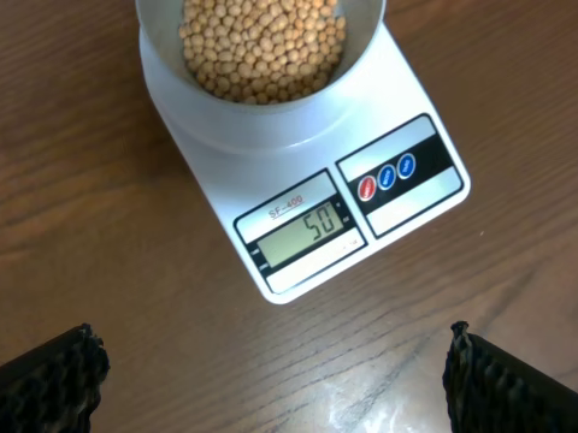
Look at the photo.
So if I just push forward from here, do I pass within 20 mm of the scale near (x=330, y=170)?
=> No
How far past the fingertips, in the pointing direction, is the scale?
=> About 160 mm
